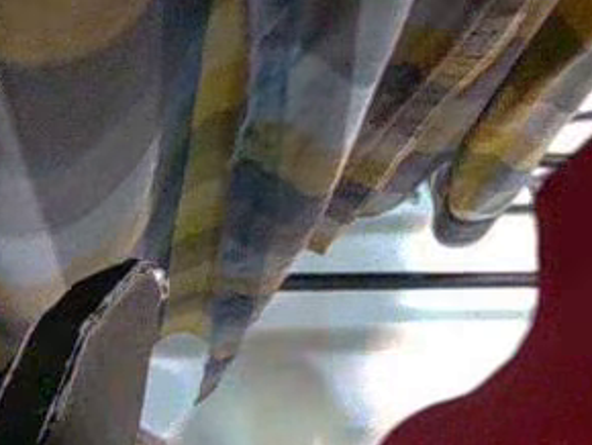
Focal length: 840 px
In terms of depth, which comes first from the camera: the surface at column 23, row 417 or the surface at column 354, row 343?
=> The surface at column 23, row 417.
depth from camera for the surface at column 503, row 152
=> 59.3 centimeters.
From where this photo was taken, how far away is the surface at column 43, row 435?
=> 7.6 centimeters.
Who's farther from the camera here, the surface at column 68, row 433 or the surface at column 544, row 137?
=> The surface at column 544, row 137.
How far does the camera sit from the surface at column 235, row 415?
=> 77.7 centimeters.
